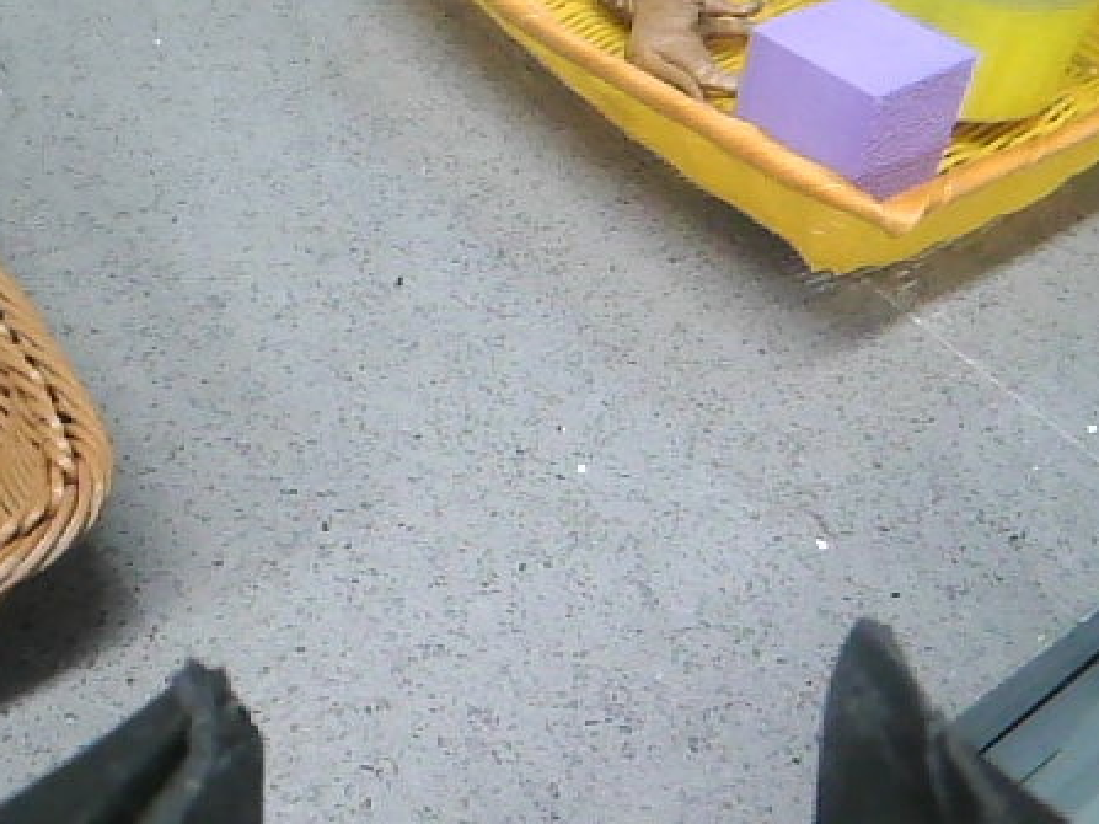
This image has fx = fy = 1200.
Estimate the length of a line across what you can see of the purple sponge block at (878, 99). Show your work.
True span: about 8.3 cm
Opposite edges: (754, 37), (950, 135)
Apparent span = sqrt((950 - 754)^2 + (135 - 37)^2) = 219 px
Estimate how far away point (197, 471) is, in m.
0.380
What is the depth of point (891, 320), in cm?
45.3
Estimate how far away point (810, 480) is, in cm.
39.8
